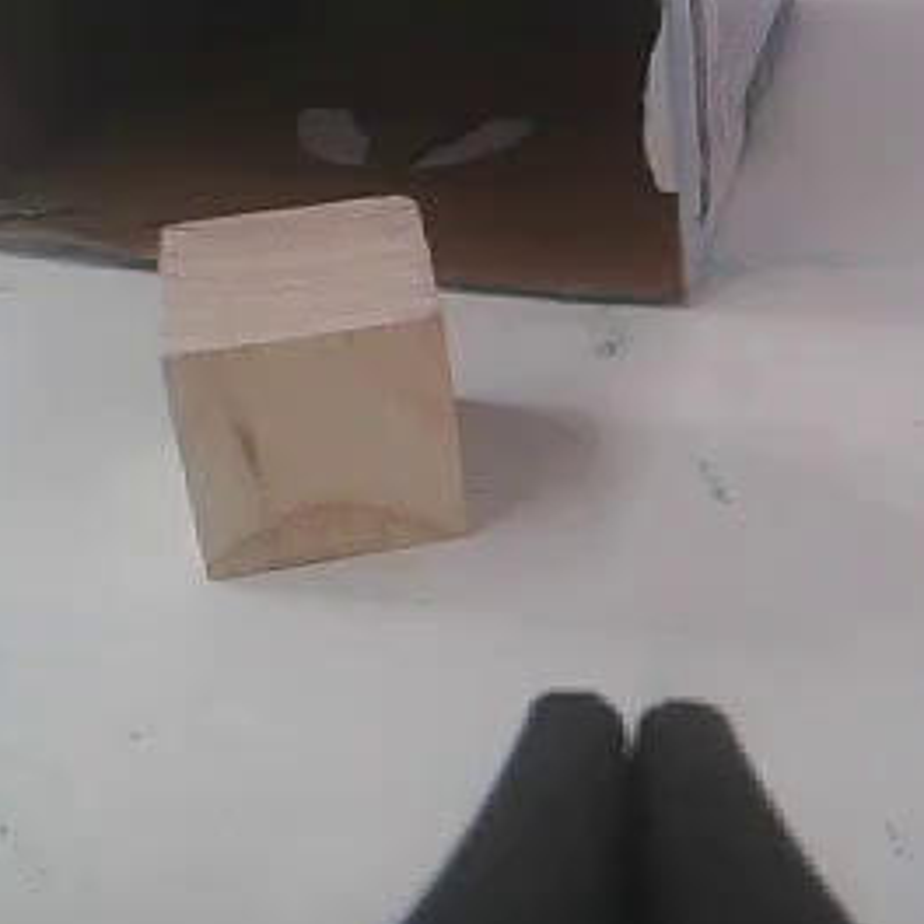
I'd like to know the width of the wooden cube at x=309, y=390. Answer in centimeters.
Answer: 6.0 cm or so.
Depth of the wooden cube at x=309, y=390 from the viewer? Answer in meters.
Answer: It's roughly 0.375 m from the lens.
